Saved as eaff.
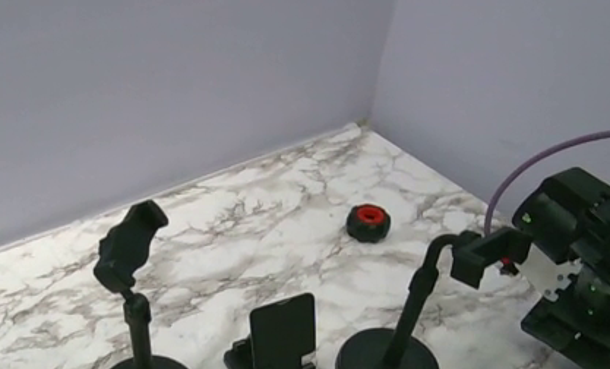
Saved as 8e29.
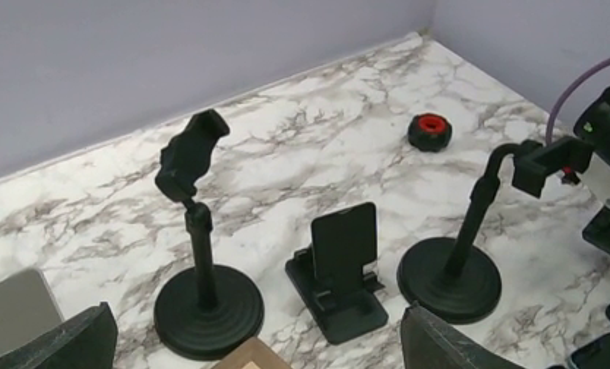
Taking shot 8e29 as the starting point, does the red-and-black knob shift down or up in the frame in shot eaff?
Down
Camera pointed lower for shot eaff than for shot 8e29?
No
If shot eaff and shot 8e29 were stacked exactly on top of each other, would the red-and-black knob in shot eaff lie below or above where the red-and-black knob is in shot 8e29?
Below
